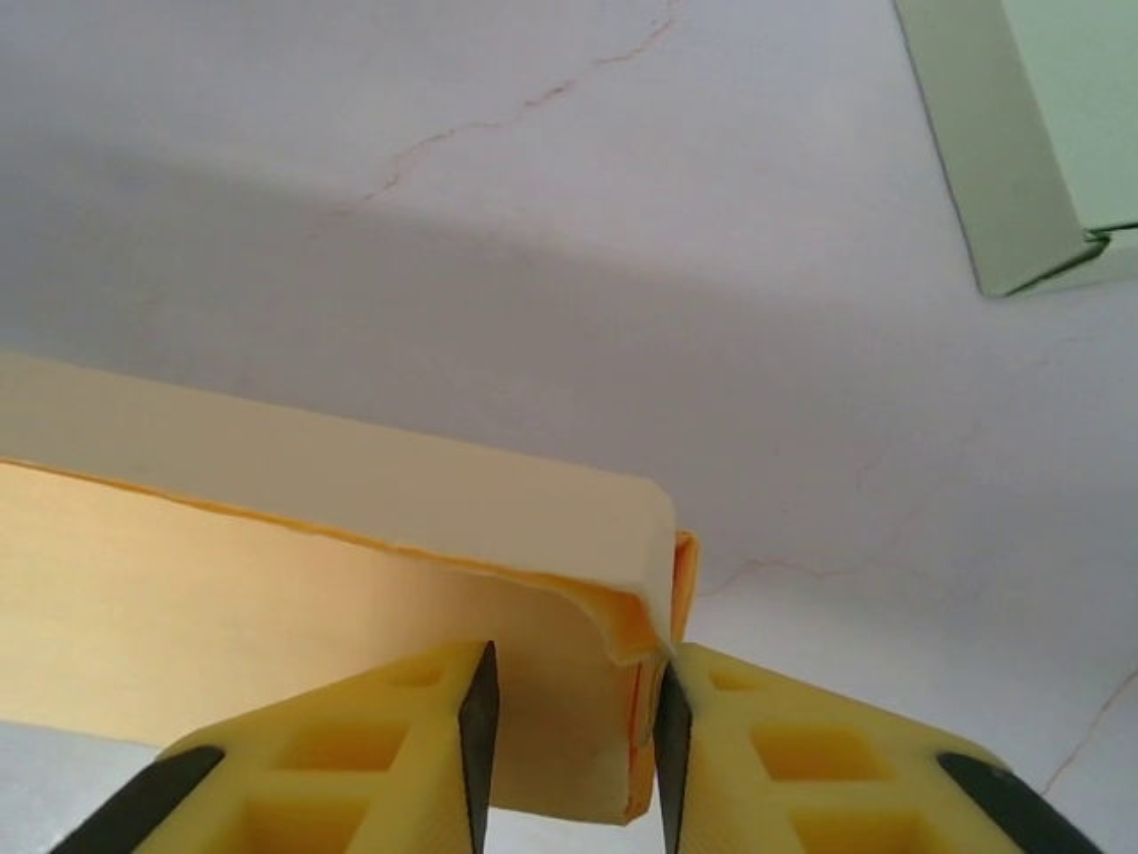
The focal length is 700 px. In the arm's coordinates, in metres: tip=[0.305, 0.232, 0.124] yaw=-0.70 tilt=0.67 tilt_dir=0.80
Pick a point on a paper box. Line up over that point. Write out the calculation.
Paper box: pixel (216, 555)
Where the gripper would land: (575, 677)
Error right in the image ≈ -0.048 m
Error up in the image ≈ 0.015 m
Image right, in the arm's axes = (cos(yaw), sin(yaw)) = (cos(-0.70), sin(-0.70)) = (0.765, -0.644)
Image up, in the arm's axes = (-sin(yaw), cos(yaw)) = (0.644, 0.765)
Move = error right * image right + error up * image up = -0.048 * (0.765, -0.644) + 0.015 * (0.644, 0.765) = (-0.027, 0.042) m
Target = tip + move = (0.305, 0.232) + (-0.027, 0.042) = (0.278, 0.274) m
Length of the move = sqrt((-0.027)^2 + 0.042^2) = 0.050 m
Lined up before moving (within 0.02 m)? 0.050 >= 0.02, so no
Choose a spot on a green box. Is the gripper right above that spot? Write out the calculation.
Green box: pixel (1028, 80)
Where the gripper would land: (575, 677)
Error right in the image ≈ 0.131 m
Error up in the image ≈ 0.148 m
Image right, in the arm's axes = (cos(yaw), sin(yaw)) = (cos(-0.70), sin(-0.70)) = (0.765, -0.644)
Image up, in the arm's axes = (-sin(yaw), cos(yaw)) = (0.644, 0.765)
Move = error right * image right + error up * image up = 0.131 * (0.765, -0.644) + 0.148 * (0.644, 0.765) = (0.196, 0.029) m
Target = tip + move = (0.305, 0.232) + (0.196, 0.029) = (0.501, 0.261) m
Length of the move = sqrt(0.196^2 + 0.029^2) = 0.198 m
Lined up (within 0.02 m)? 0.198 >= 0.02, so no
